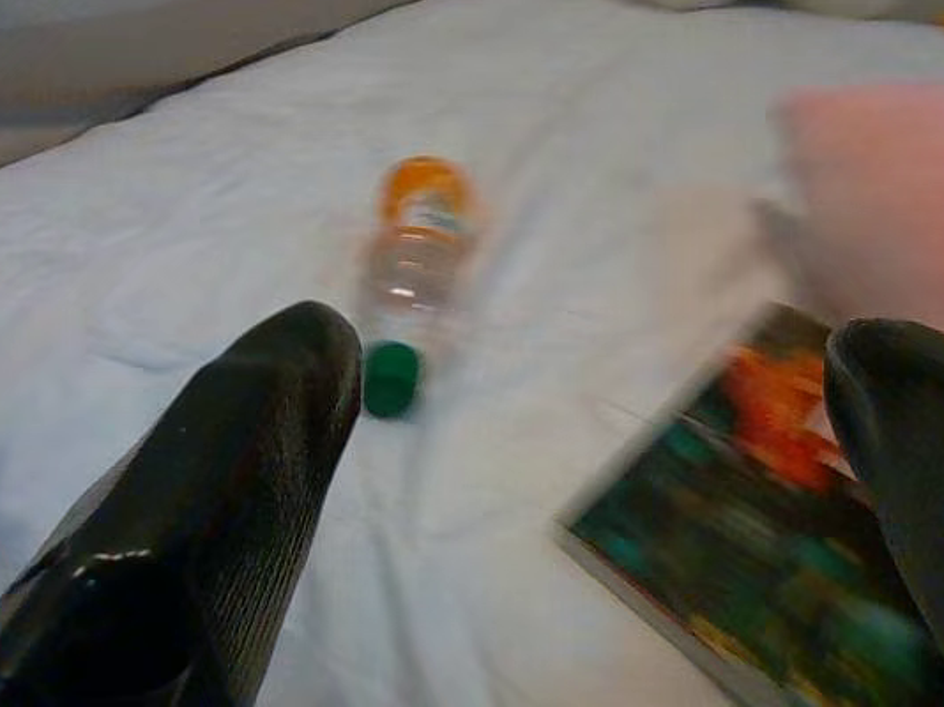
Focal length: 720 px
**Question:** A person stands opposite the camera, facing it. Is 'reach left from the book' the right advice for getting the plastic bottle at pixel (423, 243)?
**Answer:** no

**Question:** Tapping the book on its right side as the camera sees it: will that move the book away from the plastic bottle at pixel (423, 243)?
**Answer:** no

